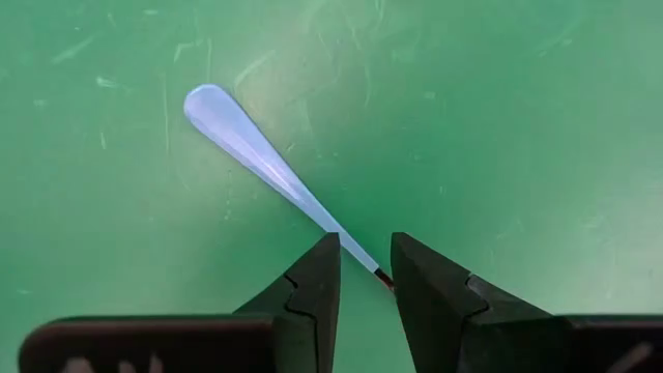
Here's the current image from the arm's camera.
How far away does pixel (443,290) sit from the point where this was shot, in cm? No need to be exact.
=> 7 cm
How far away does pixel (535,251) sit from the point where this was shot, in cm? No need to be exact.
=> 14 cm
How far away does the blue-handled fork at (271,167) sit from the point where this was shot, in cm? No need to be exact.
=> 13 cm
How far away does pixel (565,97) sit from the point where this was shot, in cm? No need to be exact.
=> 14 cm
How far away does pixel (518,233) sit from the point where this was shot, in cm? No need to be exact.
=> 14 cm
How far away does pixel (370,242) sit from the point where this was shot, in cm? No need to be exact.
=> 13 cm
